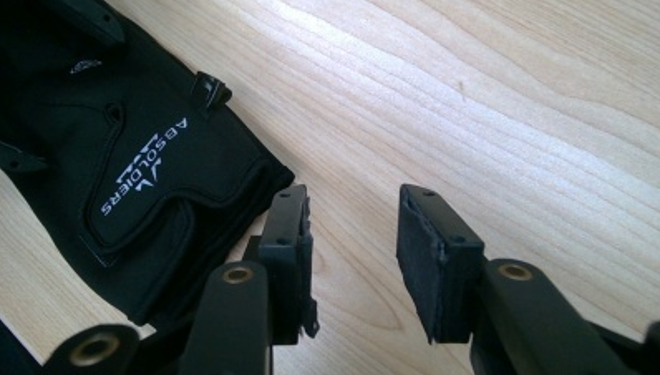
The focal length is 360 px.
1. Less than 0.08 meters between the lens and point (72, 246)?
no
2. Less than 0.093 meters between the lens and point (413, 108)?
no
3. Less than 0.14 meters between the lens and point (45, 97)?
no
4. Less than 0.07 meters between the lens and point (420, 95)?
no
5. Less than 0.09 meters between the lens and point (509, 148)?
no
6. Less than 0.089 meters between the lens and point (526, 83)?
no
